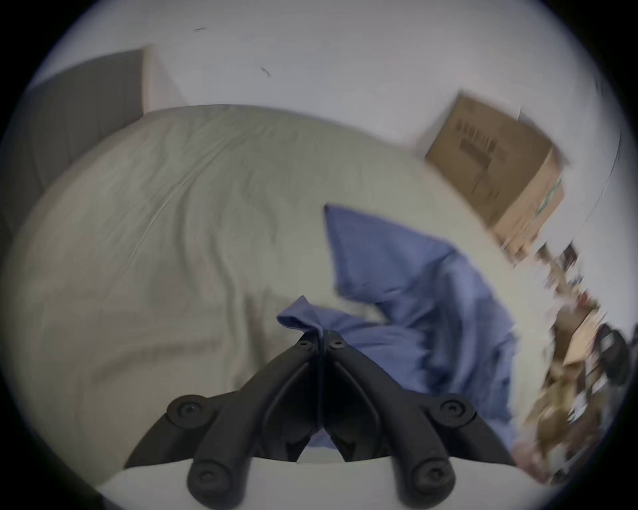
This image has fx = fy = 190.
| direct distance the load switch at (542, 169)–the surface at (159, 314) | no load switch in this image |
| Euclidean the blue shirt at (424, 310)–the surface at (322, 236) | 5.9 inches |
| the surface at (309, 402)/the surface at (216, 336) farther from lens | the surface at (216, 336) |
